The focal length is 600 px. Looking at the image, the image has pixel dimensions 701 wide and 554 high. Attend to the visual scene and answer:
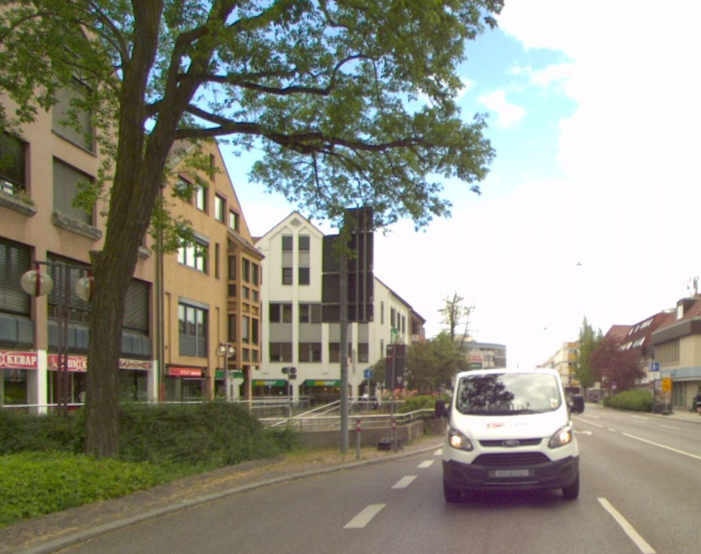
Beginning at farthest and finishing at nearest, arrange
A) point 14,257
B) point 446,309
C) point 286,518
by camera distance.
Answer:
point 446,309 > point 14,257 > point 286,518

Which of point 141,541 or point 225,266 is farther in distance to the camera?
point 225,266

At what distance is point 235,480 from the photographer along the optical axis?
11.3 metres

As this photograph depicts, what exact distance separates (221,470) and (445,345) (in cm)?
3492

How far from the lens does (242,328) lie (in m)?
35.9

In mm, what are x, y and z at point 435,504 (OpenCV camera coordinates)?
(1284, 3431, 8676)

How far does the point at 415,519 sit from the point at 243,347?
94.3 ft

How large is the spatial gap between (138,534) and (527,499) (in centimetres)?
493

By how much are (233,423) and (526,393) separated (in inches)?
296

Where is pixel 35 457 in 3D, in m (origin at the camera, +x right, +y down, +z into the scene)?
(-5.45, 3.36, 12.08)

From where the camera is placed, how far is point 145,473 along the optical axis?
34.9ft

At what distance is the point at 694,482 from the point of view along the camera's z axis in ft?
29.1

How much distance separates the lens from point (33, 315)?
22.9 meters

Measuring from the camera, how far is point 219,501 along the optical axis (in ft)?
31.5

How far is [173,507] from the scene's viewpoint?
916 cm

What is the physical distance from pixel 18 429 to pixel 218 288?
74.3 feet

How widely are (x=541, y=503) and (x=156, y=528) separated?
17.3 feet

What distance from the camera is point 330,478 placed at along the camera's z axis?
12.2 m

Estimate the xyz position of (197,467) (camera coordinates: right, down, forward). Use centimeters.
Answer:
(-294, 388, 1268)

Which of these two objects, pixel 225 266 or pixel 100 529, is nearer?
pixel 100 529

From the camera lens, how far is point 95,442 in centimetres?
1061

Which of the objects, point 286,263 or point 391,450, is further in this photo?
point 286,263

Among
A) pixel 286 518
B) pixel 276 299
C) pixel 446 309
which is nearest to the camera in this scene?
pixel 286 518
